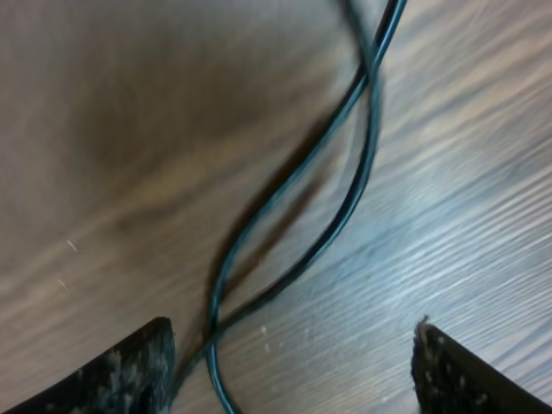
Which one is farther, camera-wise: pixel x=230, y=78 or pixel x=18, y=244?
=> The farther one is pixel x=18, y=244.
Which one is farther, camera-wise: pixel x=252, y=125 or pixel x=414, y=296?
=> The farther one is pixel x=414, y=296.
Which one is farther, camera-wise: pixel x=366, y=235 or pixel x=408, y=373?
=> The farther one is pixel x=408, y=373.
